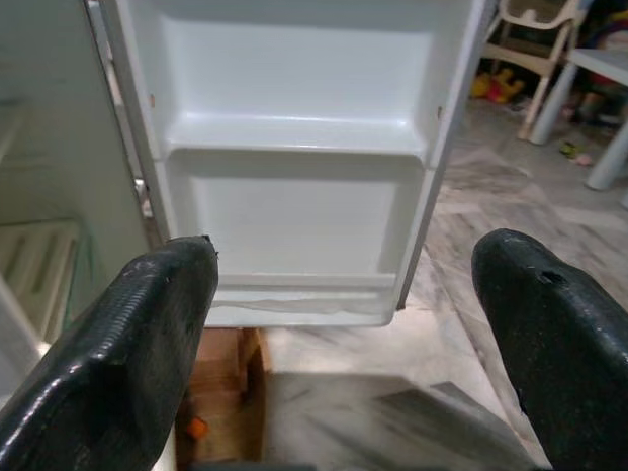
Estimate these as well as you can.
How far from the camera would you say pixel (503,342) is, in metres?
0.091 metres.

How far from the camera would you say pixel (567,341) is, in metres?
0.066 metres.

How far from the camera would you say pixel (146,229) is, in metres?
0.623 metres.

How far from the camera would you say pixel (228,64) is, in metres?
0.499 metres.

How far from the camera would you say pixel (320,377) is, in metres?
0.953 metres.

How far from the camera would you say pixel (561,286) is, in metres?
0.071 metres.

